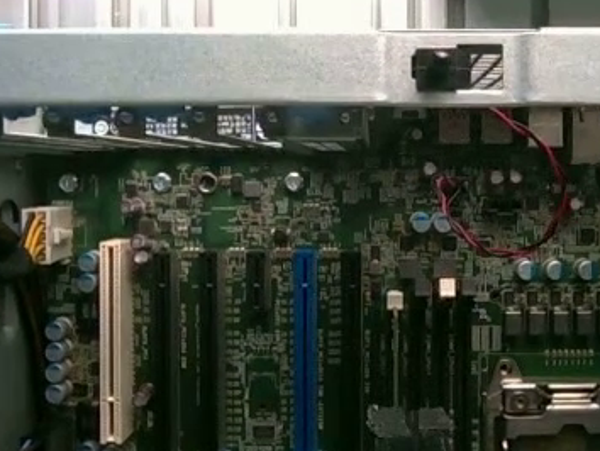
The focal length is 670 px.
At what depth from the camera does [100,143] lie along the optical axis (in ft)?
0.863

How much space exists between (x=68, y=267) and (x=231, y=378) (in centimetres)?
8.9

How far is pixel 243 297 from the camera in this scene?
30.6 cm

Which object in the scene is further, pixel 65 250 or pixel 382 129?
pixel 65 250

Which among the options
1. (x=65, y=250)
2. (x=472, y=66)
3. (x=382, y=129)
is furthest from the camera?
(x=65, y=250)

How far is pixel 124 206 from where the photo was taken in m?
0.299

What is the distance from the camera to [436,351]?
0.974 ft

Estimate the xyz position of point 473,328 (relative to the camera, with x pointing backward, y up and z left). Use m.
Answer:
(-0.295, -0.046, -0.078)

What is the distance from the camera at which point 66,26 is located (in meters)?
0.315

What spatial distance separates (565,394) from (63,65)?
0.243 metres

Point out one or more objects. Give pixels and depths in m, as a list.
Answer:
- CPU socket [568, 414]: 0.285 m
- motherboard [395, 219]: 0.296 m

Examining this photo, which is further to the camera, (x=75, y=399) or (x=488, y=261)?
(x=75, y=399)

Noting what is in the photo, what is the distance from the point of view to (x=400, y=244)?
0.297m

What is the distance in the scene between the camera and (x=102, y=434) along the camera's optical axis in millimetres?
303

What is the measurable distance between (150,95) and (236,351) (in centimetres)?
18.1

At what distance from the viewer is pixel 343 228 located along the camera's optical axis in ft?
0.982

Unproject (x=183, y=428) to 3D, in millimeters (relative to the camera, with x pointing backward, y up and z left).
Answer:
(-313, -90, 51)

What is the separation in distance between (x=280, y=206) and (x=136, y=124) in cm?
11.6
